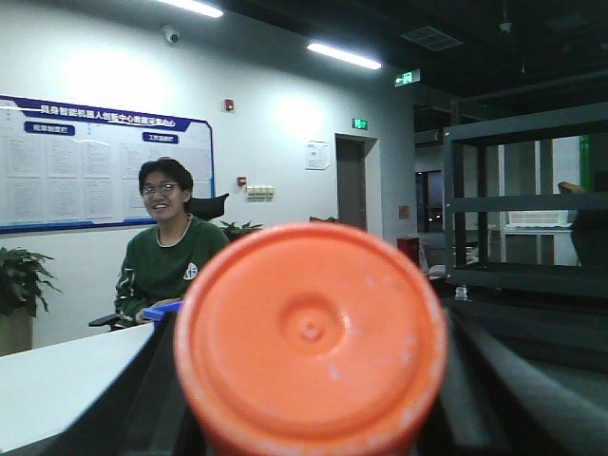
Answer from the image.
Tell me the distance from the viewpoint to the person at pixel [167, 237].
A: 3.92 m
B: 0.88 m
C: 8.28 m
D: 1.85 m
D: 1.85 m
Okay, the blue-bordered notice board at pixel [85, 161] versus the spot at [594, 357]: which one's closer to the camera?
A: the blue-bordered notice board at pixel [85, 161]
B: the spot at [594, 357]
B: the spot at [594, 357]
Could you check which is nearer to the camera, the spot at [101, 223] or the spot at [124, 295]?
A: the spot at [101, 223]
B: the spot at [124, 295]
B: the spot at [124, 295]
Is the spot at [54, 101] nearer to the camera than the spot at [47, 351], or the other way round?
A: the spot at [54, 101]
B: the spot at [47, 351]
B: the spot at [47, 351]
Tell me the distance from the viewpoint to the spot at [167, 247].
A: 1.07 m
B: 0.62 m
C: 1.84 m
C: 1.84 m
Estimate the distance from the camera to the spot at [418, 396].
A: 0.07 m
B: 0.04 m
A: 0.07 m
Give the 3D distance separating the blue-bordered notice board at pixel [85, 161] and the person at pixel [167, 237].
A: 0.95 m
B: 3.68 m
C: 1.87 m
C: 1.87 m
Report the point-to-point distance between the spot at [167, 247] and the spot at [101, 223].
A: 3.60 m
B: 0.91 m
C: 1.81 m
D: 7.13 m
C: 1.81 m
